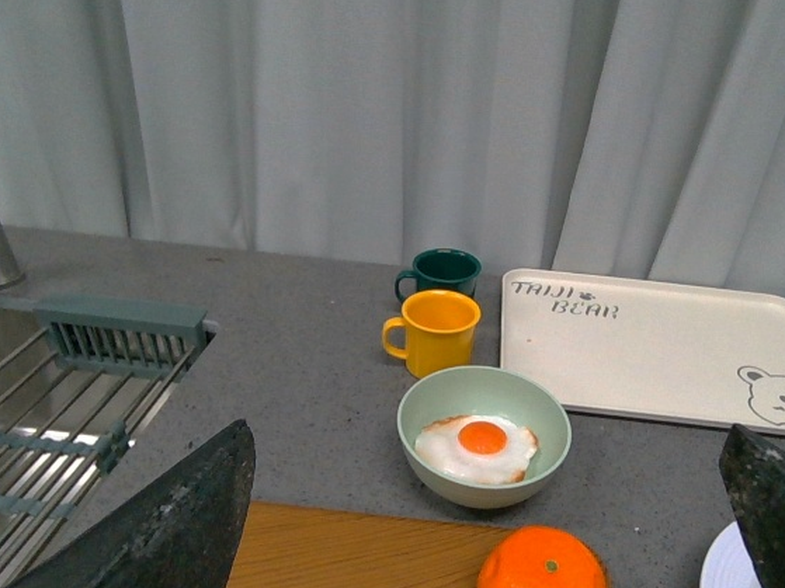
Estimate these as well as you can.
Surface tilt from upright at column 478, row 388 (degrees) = 26
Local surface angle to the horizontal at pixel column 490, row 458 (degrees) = 5
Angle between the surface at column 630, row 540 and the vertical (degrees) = 90
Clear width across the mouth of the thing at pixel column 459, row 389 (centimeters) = 12.7
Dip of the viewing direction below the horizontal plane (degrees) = 29
